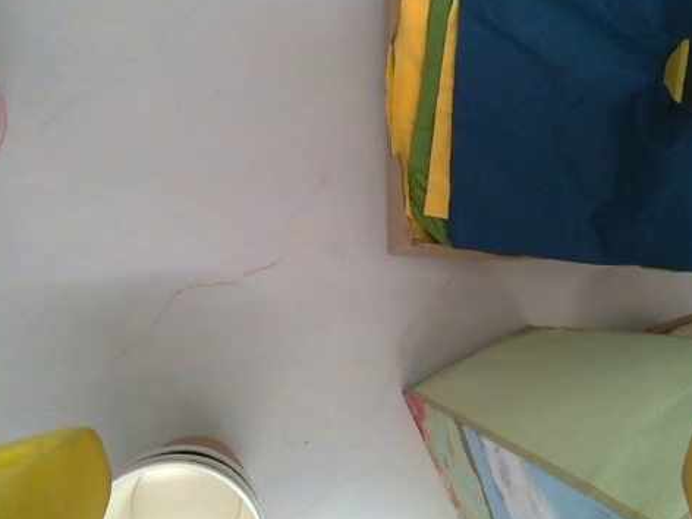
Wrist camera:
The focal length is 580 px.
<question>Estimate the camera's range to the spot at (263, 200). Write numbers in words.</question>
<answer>sixteen inches</answer>
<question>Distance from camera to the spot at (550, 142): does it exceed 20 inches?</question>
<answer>no</answer>
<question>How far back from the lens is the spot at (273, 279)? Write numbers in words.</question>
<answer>sixteen inches</answer>
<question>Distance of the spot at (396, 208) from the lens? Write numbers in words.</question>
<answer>fifteen inches</answer>
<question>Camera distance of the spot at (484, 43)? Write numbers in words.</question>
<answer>fifteen inches</answer>
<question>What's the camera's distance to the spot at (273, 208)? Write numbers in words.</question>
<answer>sixteen inches</answer>
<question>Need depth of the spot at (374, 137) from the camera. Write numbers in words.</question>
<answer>sixteen inches</answer>
